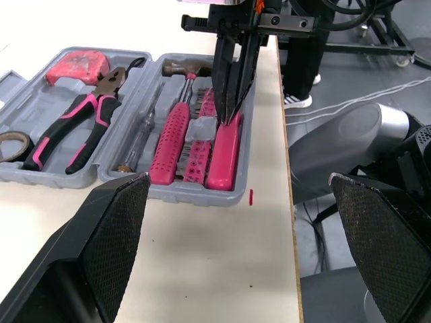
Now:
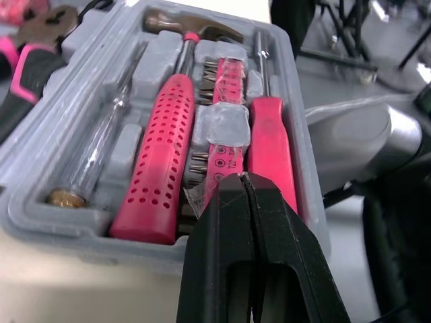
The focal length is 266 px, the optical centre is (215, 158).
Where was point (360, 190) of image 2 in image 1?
[366, 173]
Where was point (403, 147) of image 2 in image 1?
[393, 135]
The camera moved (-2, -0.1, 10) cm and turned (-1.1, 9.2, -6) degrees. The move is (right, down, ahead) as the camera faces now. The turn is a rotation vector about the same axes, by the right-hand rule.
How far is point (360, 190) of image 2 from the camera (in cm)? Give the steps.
Match in image 1: (366, 173)
Lens distortion: small
Corrected for the turn = (366, 173) rotated by (1.1, -9.2, 6) degrees = (312, 179)
Disparity in x = 312 - 360 = -48 px
Pixels from centre = 312 - 215 = 97 px
Depth = (focal length * move right - pixels from centre * move ahead) / disparity = (266 * (-2) - 97 * 10) / (-48) = (-532 - 970) / (-48) = -1502 / (-48) = 31.3 cm
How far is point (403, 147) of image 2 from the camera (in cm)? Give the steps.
Match in image 1: (393, 135)
Lens distortion: small
Corrected for the turn = (393, 135) rotated by (1.1, -9.2, 6) degrees = (338, 147)
Disparity in x = 338 - 403 = -65 px
Pixels from centre = 338 - 215 = 123 px
Depth = (focal length * move right - pixels from centre * move ahead) / disparity = (266 * (-2) - 123 * 10) / (-65) = (-532 - 1230) / (-65) = -1762 / (-65) = 27.1 cm
